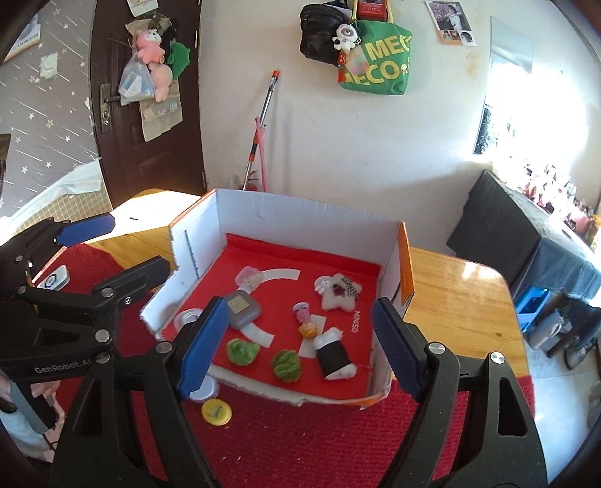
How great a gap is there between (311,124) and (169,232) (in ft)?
3.670

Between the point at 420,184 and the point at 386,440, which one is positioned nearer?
the point at 386,440

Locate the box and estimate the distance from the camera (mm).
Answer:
[301, 214], 326 mm

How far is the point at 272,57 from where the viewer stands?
90.6cm

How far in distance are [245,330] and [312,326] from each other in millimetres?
84

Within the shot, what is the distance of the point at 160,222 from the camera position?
465 millimetres

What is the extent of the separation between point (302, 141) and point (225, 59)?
2.220ft

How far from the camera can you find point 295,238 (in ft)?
1.166

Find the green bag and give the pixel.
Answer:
(379, 64)

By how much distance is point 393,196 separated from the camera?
46.98 inches

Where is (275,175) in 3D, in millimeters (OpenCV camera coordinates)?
(-104, -498, 1408)

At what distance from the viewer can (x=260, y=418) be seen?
199mm

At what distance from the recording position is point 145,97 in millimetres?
798

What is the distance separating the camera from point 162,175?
121.4 centimetres

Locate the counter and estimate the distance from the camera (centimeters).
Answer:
[451, 285], 35.0 centimeters

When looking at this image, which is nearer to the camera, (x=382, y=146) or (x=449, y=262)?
(x=449, y=262)

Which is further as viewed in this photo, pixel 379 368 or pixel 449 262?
pixel 449 262

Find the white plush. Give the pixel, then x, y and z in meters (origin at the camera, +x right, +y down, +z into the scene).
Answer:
[338, 291], at (0.064, 0.052, 0.317)

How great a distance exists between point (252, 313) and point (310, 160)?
1.171 meters

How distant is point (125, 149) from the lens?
914 millimetres

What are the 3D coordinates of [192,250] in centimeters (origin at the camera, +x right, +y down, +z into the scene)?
(-14.8, -0.6, 32.6)
